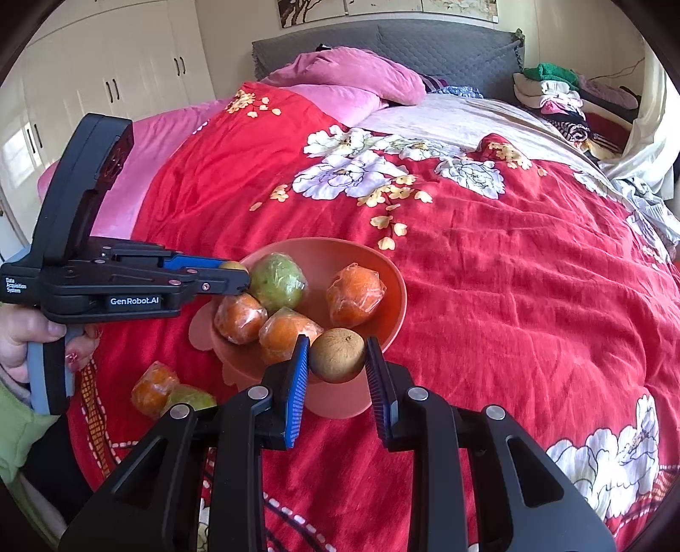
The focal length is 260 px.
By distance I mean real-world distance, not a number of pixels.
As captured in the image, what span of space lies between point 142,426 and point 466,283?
28.4cm

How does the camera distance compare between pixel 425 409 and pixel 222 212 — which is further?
pixel 222 212

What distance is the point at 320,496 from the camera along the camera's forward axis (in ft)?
0.348

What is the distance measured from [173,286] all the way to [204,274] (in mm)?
38

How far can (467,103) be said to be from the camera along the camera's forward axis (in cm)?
92.5

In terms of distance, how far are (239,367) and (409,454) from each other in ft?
0.388

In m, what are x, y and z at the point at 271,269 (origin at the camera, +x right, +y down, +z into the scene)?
(-0.049, -0.008, 0.192)

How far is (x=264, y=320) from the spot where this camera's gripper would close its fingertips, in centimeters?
7.3

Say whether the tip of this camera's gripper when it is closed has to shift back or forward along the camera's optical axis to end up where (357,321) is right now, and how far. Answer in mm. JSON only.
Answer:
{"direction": "forward", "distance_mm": 42}

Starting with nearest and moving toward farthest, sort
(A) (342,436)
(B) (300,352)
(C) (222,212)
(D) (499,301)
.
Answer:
(B) (300,352) < (A) (342,436) < (D) (499,301) < (C) (222,212)

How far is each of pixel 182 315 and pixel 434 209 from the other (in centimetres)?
26.9

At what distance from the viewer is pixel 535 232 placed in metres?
0.204

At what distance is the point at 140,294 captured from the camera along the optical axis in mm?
100

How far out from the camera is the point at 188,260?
17.8 cm

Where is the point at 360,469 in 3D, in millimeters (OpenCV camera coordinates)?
(13, 102, 113)

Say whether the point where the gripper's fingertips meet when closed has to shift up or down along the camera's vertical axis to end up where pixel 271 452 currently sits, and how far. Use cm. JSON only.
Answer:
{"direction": "down", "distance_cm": 6.7}

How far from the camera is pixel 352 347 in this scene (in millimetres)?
108

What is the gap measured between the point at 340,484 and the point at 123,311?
14.2cm

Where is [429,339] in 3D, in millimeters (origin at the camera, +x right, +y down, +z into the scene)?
(60, 39, 160)

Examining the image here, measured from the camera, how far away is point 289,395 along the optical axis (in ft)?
0.246

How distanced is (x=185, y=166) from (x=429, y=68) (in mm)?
1824

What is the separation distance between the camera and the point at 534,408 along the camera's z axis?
0.105 m

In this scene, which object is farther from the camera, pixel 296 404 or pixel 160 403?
pixel 160 403

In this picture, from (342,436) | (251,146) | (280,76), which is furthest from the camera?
(280,76)

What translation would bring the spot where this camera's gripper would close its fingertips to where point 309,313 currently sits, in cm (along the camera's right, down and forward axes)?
(-2.1, -1.1, 6.4)

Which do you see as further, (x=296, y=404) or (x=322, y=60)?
(x=322, y=60)

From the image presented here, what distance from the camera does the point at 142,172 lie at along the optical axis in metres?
0.315
